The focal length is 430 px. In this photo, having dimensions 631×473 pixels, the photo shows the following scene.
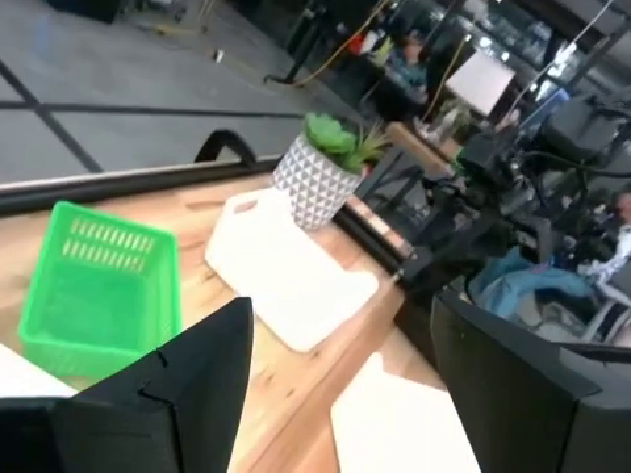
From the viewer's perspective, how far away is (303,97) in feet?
14.871

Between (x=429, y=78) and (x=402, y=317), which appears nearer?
(x=402, y=317)

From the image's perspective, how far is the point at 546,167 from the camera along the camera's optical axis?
0.494 m

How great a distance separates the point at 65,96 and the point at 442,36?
3.310 m

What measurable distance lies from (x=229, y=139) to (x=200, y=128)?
2059 mm

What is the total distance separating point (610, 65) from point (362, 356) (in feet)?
15.975

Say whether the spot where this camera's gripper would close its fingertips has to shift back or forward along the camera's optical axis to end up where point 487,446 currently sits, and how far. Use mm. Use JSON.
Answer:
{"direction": "back", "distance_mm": 28}

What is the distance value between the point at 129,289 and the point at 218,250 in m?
0.115

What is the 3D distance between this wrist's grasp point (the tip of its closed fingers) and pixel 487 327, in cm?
3.7

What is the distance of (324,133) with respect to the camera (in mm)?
681

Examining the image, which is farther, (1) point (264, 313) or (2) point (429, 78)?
(2) point (429, 78)

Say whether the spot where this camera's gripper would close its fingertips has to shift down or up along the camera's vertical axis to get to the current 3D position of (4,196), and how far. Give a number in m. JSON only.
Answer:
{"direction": "up", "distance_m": 0.058}

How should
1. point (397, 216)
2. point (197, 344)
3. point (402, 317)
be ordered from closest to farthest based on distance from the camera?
point (197, 344) → point (402, 317) → point (397, 216)

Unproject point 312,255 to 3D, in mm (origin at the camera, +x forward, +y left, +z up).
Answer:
(578, 5, -26)

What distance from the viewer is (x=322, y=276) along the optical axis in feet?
1.856

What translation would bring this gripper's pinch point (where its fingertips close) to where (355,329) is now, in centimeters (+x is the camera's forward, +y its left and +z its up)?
(48.6, -4.9, -10.9)

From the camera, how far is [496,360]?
77 mm

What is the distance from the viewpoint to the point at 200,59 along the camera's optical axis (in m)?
3.558

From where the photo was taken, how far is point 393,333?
0.644 metres

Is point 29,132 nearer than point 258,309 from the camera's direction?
No

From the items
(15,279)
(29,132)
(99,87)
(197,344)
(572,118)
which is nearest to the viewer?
(197,344)

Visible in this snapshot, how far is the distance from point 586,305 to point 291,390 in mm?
2953

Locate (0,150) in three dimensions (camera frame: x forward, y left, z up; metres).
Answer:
(1.543, 1.178, 0.322)

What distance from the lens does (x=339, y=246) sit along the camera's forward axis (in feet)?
2.487

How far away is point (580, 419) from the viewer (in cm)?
5.7

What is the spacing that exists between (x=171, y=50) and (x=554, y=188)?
3460mm

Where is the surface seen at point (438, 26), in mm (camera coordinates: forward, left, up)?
(3987, -1138, 1947)
